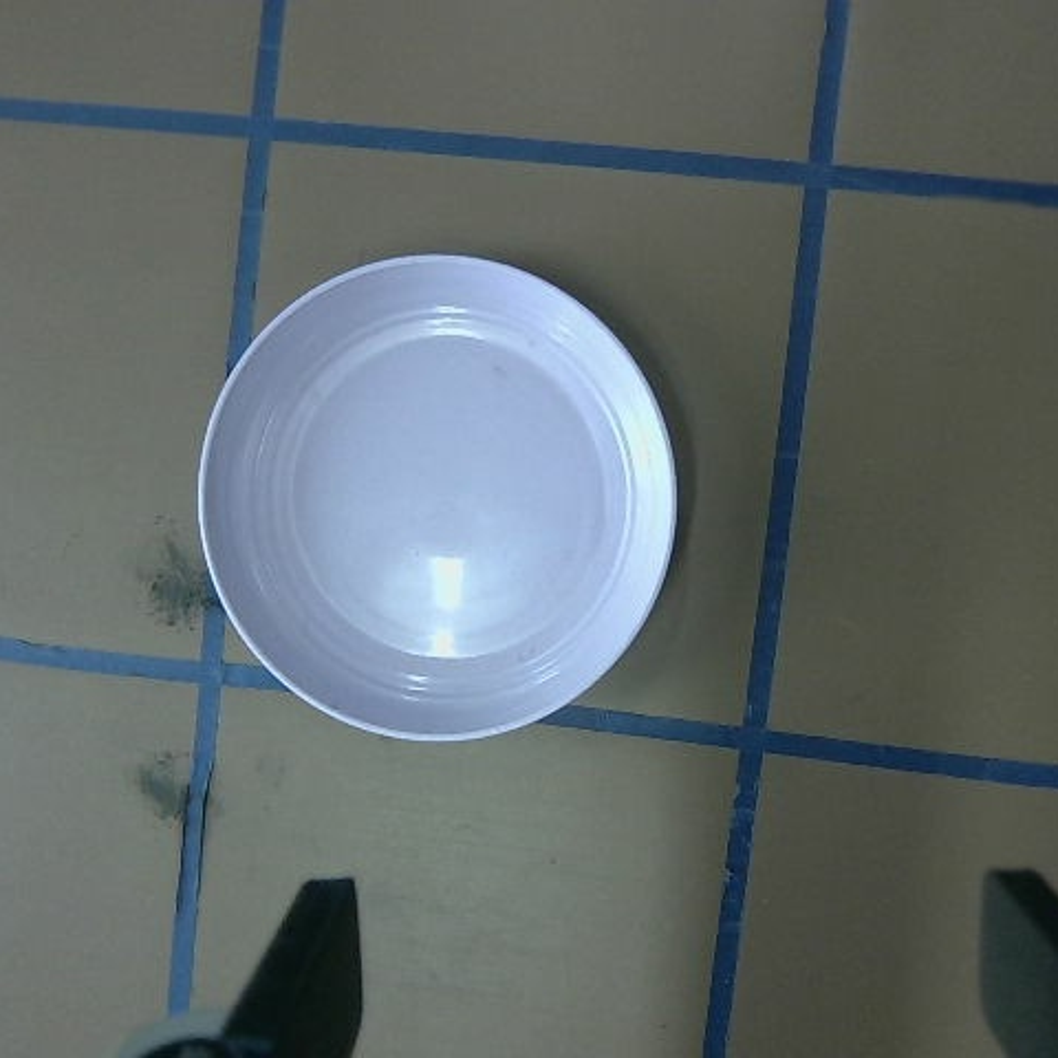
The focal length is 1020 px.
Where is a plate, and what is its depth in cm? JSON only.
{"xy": [437, 472], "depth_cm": 44.1}
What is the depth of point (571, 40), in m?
0.434
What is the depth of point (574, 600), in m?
0.436
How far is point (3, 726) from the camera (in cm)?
46.5
